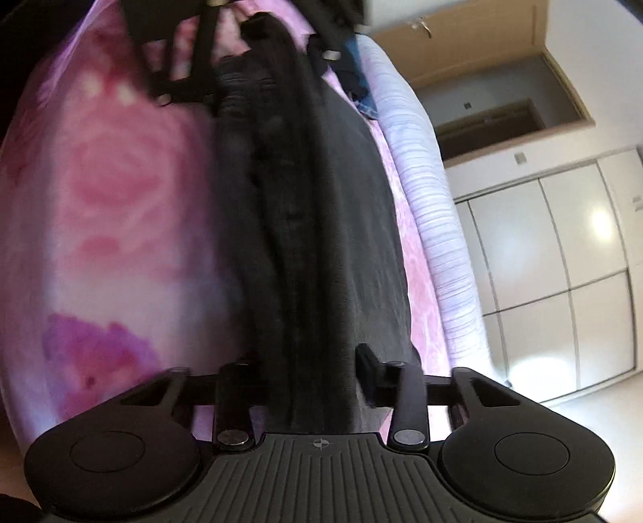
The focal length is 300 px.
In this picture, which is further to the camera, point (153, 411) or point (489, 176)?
point (489, 176)

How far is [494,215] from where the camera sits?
1721 mm

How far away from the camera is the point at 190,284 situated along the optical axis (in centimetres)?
13.2

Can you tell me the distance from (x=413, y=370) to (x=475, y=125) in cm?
310.1

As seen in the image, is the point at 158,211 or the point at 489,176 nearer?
the point at 158,211

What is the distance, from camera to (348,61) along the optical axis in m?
0.540

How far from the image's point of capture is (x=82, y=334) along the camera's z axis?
8.2 centimetres

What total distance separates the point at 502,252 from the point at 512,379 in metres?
0.870

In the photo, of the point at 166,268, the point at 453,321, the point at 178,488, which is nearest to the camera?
the point at 178,488

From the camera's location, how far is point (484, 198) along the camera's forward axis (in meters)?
1.750

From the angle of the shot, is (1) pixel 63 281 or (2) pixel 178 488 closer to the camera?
(2) pixel 178 488

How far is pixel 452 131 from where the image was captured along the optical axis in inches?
95.58

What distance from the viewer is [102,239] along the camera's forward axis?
0.321 feet

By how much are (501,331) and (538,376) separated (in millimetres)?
444

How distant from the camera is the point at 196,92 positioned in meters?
0.147

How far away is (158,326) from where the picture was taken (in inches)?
4.40

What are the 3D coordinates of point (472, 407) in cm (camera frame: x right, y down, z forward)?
(4.0, 3.3, 6.4)

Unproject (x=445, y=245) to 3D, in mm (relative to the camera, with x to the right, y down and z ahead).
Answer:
(343, -86, 748)

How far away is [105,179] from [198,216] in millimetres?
55

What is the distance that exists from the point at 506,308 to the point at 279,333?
2.027 m

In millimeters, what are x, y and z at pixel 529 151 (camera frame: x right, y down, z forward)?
(1460, -860, 1536)

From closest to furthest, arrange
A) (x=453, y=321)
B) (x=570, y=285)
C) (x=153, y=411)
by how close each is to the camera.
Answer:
(x=153, y=411) < (x=453, y=321) < (x=570, y=285)

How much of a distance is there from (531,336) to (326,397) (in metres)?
2.090
